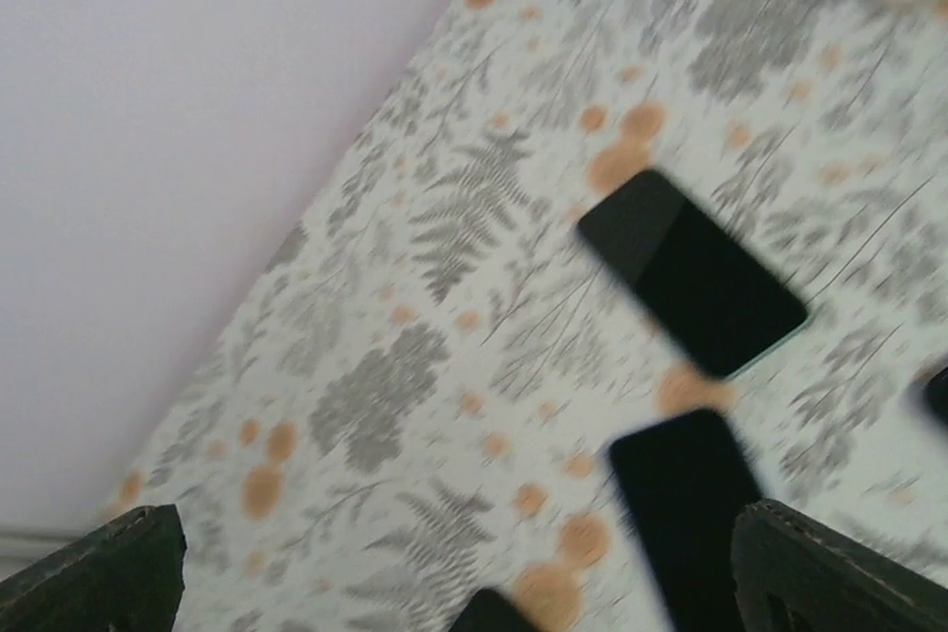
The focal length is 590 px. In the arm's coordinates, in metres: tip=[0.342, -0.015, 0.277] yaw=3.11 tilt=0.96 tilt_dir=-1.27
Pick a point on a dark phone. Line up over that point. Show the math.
Dark phone: at (491, 629)
Where the gripper would land: (672, 588)
Error right in the image: about -0.103 m
Error up in the image: about -0.020 m
Image right, in the arm's axes = (cos(yaw), sin(yaw)) = (cos(3.11), sin(3.11)) = (-1.000, 0.032)
Image up, in the arm's axes = (-sin(yaw), cos(yaw)) = (-0.032, -1.000)
Move = error right * image right + error up * image up = -0.103 * (-1.000, 0.032) + (-0.020) * (-0.032, -1.000) = (0.104, 0.017) m
New position = tip + move = (0.342, -0.015) + (0.104, 0.017) = (0.446, 0.002) m
Distance to move = sqrt(0.104^2 + 0.017^2) = 0.105 m
Lined up before moving (within 0.02 m)? 0.105 >= 0.02, so no
